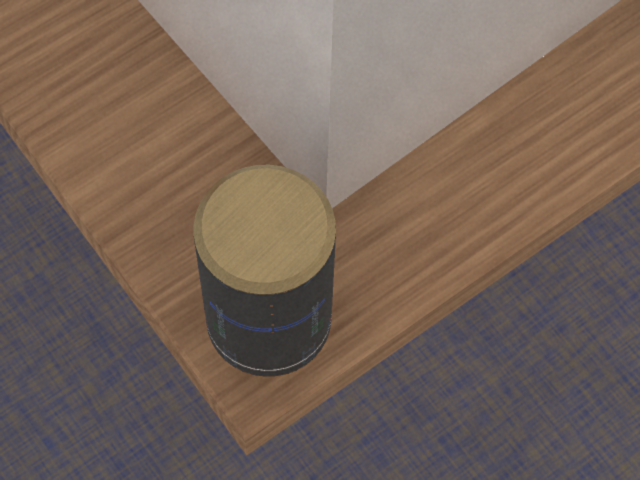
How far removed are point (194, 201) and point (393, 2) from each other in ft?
0.668

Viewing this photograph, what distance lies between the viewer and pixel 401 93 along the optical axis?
0.816 m

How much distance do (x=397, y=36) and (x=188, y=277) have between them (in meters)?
0.189

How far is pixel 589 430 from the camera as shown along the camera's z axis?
1.512 m

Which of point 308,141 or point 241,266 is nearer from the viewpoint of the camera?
point 241,266

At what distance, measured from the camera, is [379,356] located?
0.861m

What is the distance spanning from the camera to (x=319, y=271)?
0.736 meters

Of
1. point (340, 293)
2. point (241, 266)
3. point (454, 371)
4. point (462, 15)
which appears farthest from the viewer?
point (454, 371)

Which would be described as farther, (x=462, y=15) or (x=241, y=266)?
(x=462, y=15)

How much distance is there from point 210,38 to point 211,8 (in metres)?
0.035

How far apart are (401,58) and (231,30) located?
0.096 meters

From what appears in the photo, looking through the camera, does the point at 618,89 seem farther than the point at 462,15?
Yes

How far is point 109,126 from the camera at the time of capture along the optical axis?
897 mm

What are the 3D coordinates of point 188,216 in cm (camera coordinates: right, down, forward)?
(-7.2, -1.3, 87.5)

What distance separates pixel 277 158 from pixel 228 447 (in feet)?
2.162

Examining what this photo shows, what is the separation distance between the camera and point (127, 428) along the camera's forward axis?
1507mm

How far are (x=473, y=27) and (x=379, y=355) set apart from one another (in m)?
0.182

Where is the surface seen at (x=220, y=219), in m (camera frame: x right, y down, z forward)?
(-0.046, -0.009, 0.740)

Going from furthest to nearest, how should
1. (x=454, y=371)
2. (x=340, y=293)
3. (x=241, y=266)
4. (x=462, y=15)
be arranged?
(x=454, y=371) > (x=340, y=293) > (x=462, y=15) > (x=241, y=266)

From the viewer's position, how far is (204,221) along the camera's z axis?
0.739m

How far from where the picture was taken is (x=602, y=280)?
157.5cm

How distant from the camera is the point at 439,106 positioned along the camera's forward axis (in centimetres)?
86.8

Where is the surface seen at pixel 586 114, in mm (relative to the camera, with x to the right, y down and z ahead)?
(150, -71, 904)
